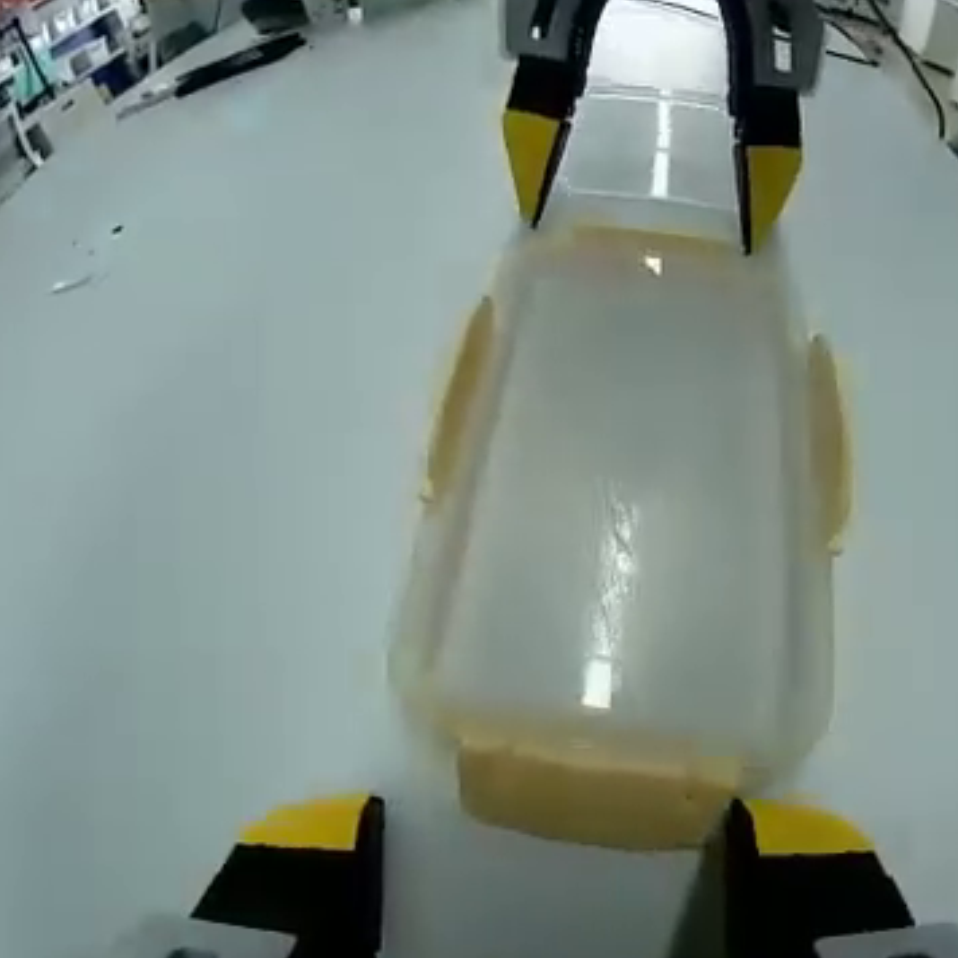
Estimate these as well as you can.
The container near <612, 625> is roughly 4.5 in across.
